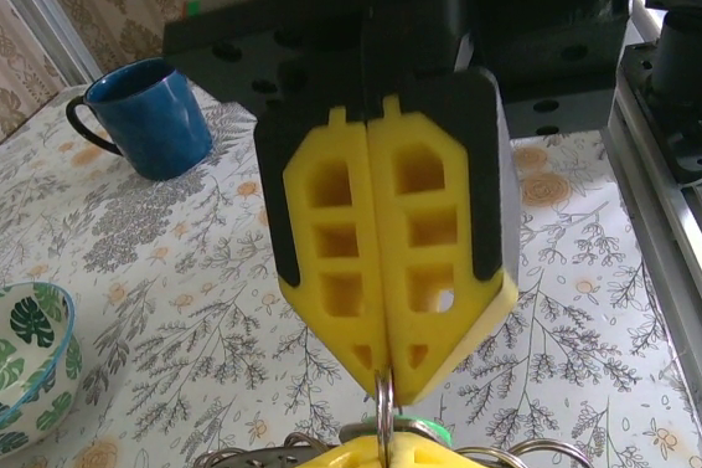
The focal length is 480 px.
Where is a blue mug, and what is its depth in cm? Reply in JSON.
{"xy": [144, 103], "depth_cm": 41.2}
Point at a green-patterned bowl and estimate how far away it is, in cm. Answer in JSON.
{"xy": [29, 350], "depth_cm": 32.0}
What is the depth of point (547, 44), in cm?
10.8
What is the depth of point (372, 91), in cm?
9.4
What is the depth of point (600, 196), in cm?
33.2
